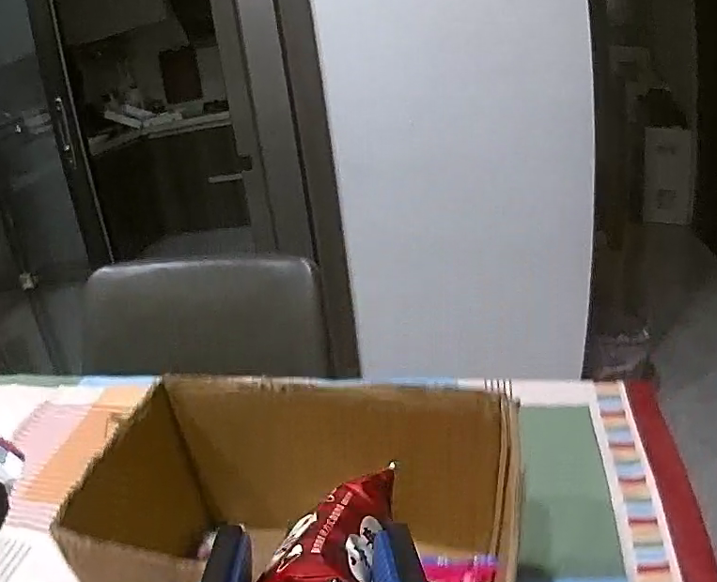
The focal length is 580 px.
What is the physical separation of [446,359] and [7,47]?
5.109 feet

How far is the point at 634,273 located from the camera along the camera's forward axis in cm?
257.1

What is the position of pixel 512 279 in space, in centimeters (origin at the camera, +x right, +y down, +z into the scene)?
(37.2, -3.5, 137.3)

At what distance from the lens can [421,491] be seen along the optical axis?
0.37 m

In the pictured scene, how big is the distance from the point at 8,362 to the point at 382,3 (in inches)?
70.49

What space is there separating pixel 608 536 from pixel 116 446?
0.36 m

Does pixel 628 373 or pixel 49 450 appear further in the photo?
pixel 628 373

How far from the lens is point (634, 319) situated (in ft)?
5.41

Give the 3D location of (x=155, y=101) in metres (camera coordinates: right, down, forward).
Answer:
(-1.362, -1.354, 3.709)

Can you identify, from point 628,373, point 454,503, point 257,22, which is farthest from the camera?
point 628,373

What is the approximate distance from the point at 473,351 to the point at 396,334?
8.06 inches

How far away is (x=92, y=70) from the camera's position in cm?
345.1

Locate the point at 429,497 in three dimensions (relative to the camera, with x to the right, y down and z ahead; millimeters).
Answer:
(49, 137, 368)

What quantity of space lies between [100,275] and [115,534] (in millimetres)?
540

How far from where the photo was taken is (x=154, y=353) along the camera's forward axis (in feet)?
2.43

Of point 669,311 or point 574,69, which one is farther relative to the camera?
point 669,311

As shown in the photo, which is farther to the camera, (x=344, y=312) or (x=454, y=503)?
(x=344, y=312)

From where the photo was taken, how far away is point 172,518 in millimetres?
373

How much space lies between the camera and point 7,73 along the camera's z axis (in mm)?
1423

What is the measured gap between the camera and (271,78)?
139.8 centimetres

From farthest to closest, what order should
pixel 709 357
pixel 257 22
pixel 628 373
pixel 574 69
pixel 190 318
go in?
pixel 709 357, pixel 628 373, pixel 257 22, pixel 574 69, pixel 190 318

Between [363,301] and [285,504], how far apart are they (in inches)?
42.22

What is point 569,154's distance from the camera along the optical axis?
122.3cm
